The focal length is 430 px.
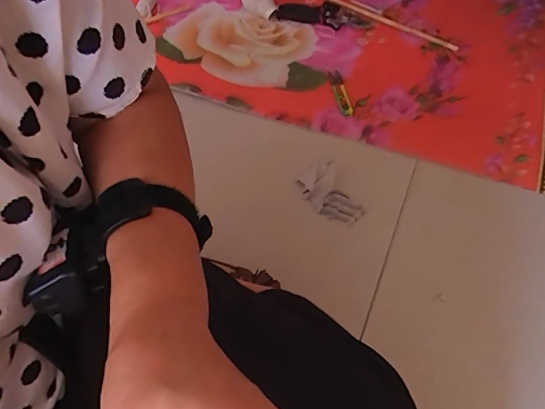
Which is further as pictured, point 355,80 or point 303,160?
point 355,80

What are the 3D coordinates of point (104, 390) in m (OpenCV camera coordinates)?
(-0.074, 0.082, 0.191)

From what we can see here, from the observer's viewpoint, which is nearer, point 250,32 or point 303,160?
point 303,160

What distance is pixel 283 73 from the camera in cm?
89.9

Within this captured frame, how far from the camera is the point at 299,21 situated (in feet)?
3.233

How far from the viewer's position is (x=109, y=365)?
0.650ft

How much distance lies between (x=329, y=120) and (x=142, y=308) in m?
0.707

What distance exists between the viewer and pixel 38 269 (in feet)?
0.861

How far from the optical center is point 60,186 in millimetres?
288

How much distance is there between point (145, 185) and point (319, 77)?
26.14 inches

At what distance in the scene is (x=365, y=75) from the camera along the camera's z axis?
1068 millimetres

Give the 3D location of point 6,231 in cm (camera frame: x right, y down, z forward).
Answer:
(-13.9, 1.4, 22.7)

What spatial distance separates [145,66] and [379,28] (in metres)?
0.838

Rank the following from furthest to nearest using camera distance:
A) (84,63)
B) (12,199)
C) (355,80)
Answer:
(355,80), (84,63), (12,199)

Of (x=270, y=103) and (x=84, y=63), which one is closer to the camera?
(x=84, y=63)

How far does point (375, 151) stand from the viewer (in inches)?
32.75

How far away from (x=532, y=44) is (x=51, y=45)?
1.004 m

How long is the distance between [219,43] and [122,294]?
82.4 centimetres

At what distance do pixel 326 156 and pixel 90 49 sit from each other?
0.601 meters

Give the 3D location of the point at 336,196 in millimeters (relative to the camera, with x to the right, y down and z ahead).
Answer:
(118, -14, 792)

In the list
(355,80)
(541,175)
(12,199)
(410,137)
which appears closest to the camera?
(12,199)

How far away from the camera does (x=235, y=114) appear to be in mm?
866

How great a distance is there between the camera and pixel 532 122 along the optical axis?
84.7 centimetres
